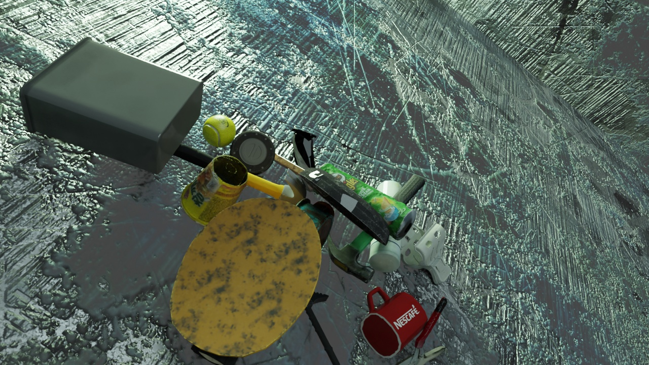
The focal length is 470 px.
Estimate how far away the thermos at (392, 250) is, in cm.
104.9
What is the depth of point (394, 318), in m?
0.838
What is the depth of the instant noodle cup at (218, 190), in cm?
82.5
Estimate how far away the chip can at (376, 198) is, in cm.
95.9
